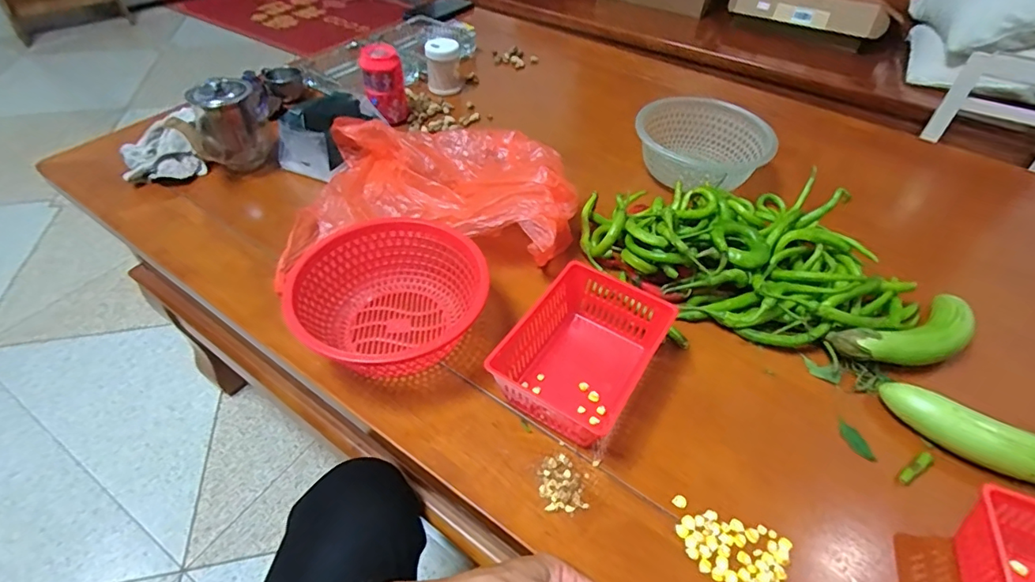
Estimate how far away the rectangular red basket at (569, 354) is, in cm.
46.0
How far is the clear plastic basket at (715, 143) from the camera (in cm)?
70.0
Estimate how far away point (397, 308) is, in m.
0.448
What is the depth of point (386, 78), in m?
0.710
